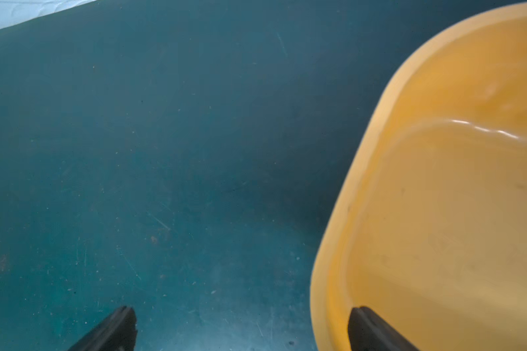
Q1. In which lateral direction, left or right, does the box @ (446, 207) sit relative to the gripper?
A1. right

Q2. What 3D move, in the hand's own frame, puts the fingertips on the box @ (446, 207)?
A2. right: 12.6 cm, up: 2.1 cm, forward: 5.6 cm

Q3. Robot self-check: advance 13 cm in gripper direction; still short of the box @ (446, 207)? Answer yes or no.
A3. no

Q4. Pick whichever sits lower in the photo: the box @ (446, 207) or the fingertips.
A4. the fingertips

